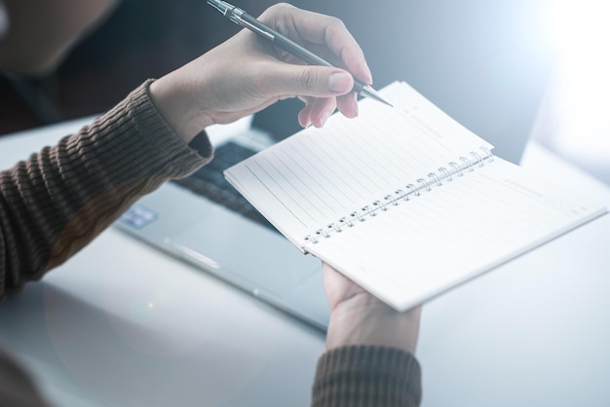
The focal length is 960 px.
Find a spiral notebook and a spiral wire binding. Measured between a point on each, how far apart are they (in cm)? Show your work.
Spiral notebook: at (403, 199), depth ≈ 63.7 cm
Spiral wire binding: at (404, 193), depth ≈ 64.0 cm
Gap across the image ≈ 0.4 cm
Depth gap = 64.0 - 63.7 = 0.3 cm
Total distance = sqrt(gap across the image^2 + depth gap^2) = sqrt(0.4^2 + 0.3^2) = 0.5 cm
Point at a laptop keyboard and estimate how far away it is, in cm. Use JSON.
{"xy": [220, 185], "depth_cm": 82.7}
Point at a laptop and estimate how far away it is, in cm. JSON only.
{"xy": [230, 230], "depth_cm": 81.7}
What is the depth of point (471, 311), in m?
0.74
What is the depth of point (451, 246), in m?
0.59
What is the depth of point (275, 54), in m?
0.67
